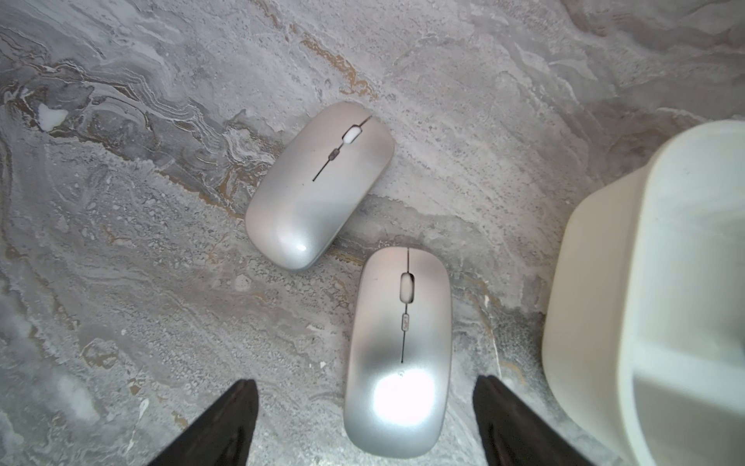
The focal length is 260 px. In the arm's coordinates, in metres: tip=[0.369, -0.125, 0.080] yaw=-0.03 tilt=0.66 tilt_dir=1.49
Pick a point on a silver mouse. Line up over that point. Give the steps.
Silver mouse: at (314, 186)
Spot straight below the gripper: (362, 355)
Offset right in the image: about -0.029 m
Offset up in the image: about 0.087 m
Image right, in the arm's axes = (cos(yaw), sin(yaw)) = (cos(-0.03), sin(-0.03)) = (1.000, -0.030)
Image up, in the arm's axes = (-sin(yaw), cos(yaw)) = (0.030, 1.000)
Move = offset right * image right + offset up * image up = -0.029 * (1.000, -0.030) + 0.087 * (0.030, 1.000) = (-0.026, 0.088) m
New position = tip + move = (0.369, -0.125) + (-0.026, 0.088) = (0.343, -0.037) m
Distance to move = sqrt((-0.026)^2 + 0.088^2) = 0.092 m
Lined up already (within 0.02 m)? 0.092 >= 0.02, so no
